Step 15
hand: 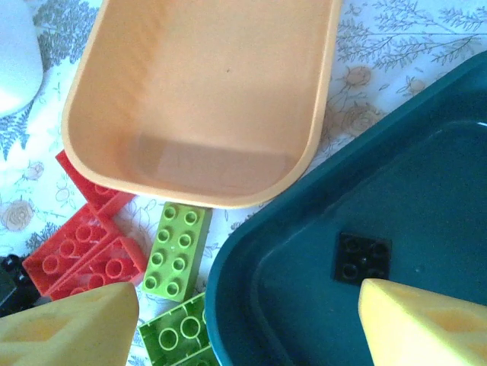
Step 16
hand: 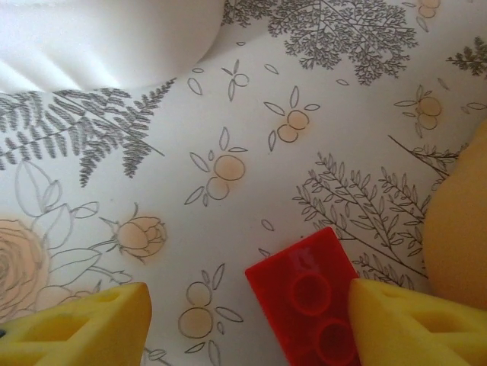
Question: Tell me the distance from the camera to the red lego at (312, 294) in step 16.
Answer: 9.2 centimeters.

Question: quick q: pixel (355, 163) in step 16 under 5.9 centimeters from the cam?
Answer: No.

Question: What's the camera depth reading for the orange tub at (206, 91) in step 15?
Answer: 24.9 centimeters.

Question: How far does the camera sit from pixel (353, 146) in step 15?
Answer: 15.7 centimeters.

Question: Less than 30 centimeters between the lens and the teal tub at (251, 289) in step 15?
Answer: Yes.

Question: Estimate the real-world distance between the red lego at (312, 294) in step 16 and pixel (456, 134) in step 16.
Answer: 10.0 centimeters.

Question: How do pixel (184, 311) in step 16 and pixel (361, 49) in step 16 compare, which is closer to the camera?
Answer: Pixel (184, 311) in step 16.

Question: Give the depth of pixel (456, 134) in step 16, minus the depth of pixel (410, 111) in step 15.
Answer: -2.6 centimeters.

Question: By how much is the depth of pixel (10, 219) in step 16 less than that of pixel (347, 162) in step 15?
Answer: 4.8 centimeters.

